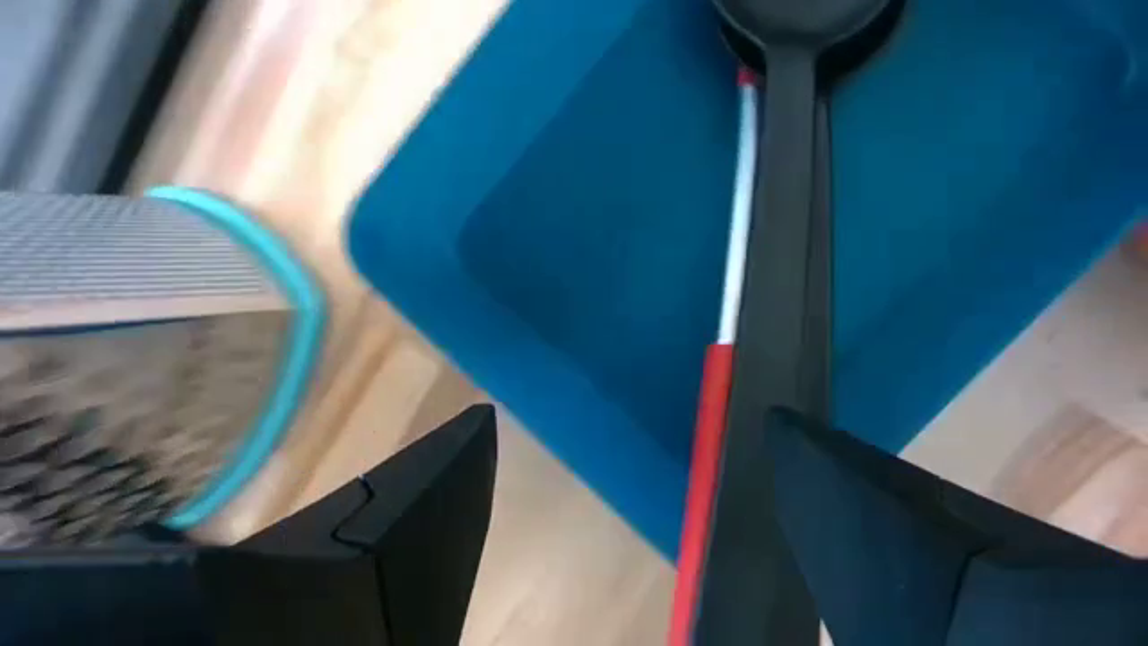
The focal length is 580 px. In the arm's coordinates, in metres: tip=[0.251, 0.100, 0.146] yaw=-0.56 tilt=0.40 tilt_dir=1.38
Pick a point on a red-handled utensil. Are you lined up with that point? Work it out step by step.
Red-handled utensil: at (711, 404)
Spot straight below the gripper: (655, 379)
Error right in the picture ~ 0.019 m
Error up in the picture ~ -0.002 m
Picture right, in the arm's axes = (cos(yaw), sin(yaw)) = (cos(-0.56), sin(-0.56)) = (0.847, -0.531)
Picture up, in the arm's axes = (-sin(yaw), cos(yaw)) = (0.531, 0.847)
Move = error right * picture right + error up * picture up = 0.019 * (0.847, -0.531) + (-0.002) * (0.531, 0.847) = (0.015, -0.012) m
Target = tip + move = (0.251, 0.100) + (0.015, -0.012) = (0.266, 0.088) m
Distance to move = sqrt(0.015**2 + (-0.012)**2) = 0.019 m
Lined up (within 0.02 m)? 0.019 < 0.02, so yes
